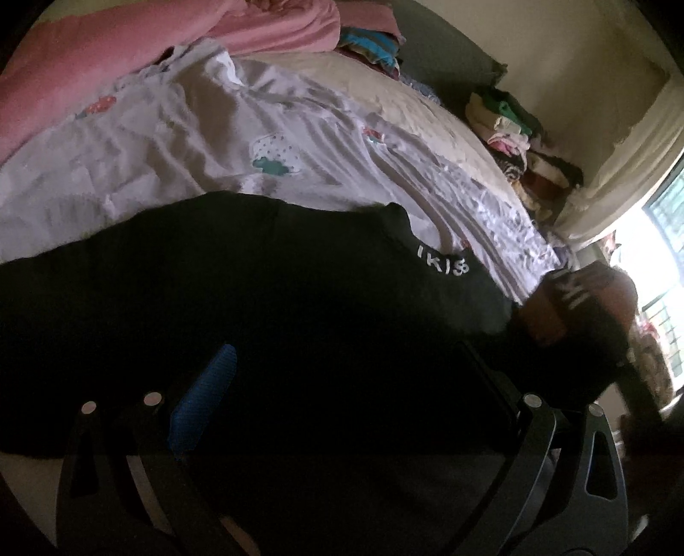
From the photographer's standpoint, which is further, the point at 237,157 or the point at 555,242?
the point at 555,242

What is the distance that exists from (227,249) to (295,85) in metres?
0.422

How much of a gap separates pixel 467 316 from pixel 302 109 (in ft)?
1.090

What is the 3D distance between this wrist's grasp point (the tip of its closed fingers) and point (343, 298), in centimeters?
4.9

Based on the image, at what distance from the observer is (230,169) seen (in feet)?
0.661

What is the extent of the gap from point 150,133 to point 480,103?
1.899 metres

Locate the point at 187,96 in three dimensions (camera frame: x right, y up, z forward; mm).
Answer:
(-213, 243, 257)

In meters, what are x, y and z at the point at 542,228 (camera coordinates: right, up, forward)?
(1.393, 0.304, 1.416)

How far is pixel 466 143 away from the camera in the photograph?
3.165 ft

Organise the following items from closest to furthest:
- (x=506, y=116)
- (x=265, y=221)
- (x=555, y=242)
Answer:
(x=265, y=221)
(x=506, y=116)
(x=555, y=242)

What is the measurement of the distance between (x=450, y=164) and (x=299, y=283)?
52.0 centimetres

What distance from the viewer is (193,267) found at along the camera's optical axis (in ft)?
0.436

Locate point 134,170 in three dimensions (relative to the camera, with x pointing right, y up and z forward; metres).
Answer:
(-0.180, 0.089, 0.164)

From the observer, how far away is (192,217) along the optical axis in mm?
142

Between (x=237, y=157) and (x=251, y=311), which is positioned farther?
(x=237, y=157)

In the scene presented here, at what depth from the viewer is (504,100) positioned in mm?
1144

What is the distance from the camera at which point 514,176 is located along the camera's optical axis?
131.0cm

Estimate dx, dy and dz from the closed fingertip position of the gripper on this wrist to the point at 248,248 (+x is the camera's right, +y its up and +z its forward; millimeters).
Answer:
(-58, 50, 26)

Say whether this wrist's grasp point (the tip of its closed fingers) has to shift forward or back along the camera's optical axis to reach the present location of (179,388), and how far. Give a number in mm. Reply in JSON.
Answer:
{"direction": "back", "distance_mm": 60}

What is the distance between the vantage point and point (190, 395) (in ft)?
0.227

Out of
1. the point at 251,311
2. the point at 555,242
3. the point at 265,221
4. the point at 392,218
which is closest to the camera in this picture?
the point at 251,311

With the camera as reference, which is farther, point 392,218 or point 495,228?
point 495,228

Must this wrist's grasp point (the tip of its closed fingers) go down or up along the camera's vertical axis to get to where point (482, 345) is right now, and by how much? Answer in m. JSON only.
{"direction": "down", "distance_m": 0.040}

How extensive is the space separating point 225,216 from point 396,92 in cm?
109.0

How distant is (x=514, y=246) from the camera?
48.6cm

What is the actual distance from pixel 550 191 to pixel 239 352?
2108mm

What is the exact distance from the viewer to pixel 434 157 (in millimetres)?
493
